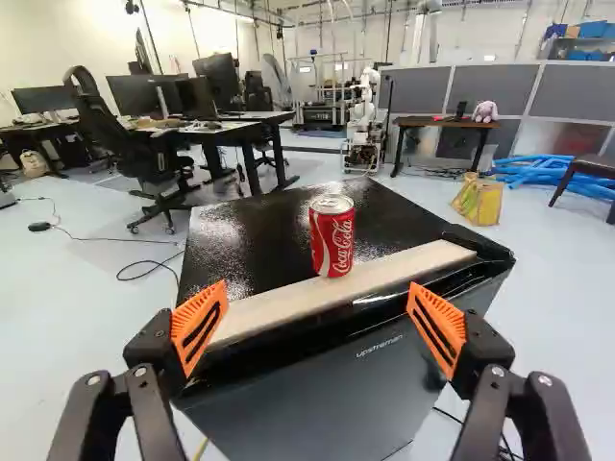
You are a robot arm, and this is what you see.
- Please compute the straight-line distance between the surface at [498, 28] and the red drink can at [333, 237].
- 837 centimeters
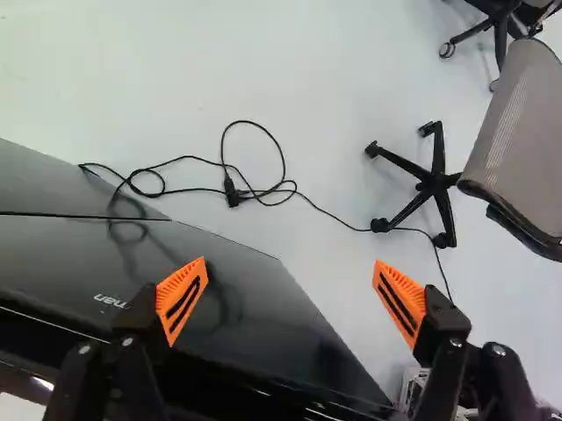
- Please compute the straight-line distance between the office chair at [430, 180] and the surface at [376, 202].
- 25 centimeters
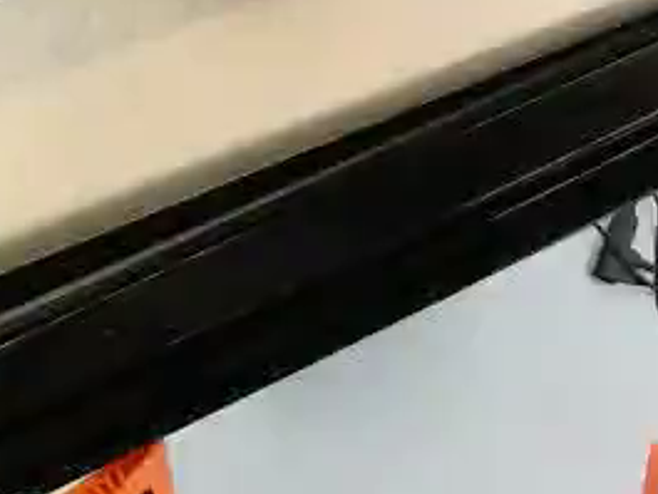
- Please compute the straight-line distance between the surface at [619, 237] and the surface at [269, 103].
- 96 centimeters
